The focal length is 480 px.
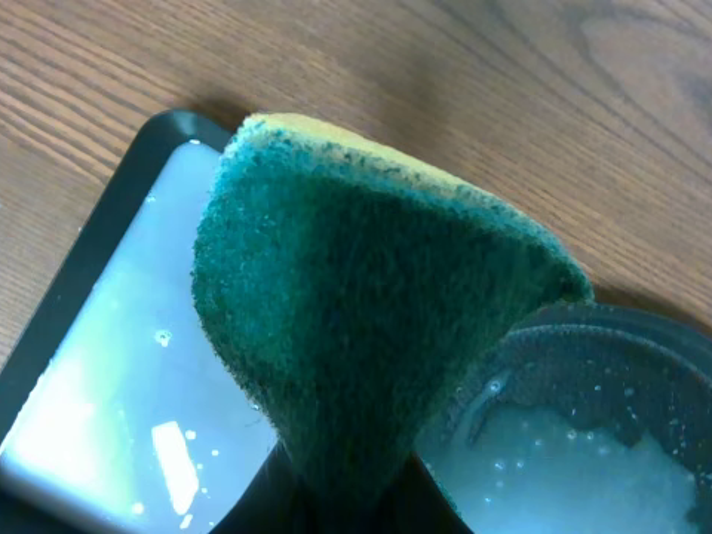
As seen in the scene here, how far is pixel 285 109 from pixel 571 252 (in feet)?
0.72

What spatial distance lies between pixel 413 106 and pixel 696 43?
0.21 meters

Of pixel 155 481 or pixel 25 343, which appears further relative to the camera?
pixel 155 481

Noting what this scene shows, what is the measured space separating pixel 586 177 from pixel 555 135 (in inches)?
1.44

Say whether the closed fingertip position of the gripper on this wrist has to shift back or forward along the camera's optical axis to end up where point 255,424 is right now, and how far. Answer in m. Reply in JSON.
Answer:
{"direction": "forward", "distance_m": 0.220}

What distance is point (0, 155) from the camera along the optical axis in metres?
0.30

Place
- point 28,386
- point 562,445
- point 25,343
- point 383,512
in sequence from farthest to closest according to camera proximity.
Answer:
point 562,445
point 28,386
point 25,343
point 383,512

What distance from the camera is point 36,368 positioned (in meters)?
0.29

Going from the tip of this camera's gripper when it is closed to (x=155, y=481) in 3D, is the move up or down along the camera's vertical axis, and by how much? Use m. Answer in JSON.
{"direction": "down", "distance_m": 0.106}

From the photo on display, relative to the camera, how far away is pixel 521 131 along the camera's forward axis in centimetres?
33.6

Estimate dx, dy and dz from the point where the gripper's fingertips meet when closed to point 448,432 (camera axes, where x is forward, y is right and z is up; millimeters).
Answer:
(226, 65, -76)

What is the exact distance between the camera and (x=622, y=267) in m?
0.34

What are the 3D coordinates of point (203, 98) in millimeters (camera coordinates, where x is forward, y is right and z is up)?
(311, -99, 110)

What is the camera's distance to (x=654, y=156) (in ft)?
1.14

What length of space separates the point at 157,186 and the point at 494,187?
224mm

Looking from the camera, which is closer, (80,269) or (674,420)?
(80,269)

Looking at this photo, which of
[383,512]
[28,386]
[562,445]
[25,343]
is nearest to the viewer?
[383,512]

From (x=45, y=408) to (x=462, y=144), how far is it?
323 millimetres

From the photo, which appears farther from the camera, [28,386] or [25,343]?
[28,386]

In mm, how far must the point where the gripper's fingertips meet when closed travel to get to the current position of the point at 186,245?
243

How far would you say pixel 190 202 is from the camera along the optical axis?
12.17 inches

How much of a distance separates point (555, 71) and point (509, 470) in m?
0.28

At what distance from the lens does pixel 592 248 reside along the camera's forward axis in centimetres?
34.2

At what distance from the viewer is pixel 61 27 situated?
301 millimetres

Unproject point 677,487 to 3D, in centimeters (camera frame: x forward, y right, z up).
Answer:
(34.3, 22.7, -15.6)

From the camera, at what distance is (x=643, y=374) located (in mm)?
338

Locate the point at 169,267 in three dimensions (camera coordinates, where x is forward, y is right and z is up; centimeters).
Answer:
(30.8, -12.1, 0.0)
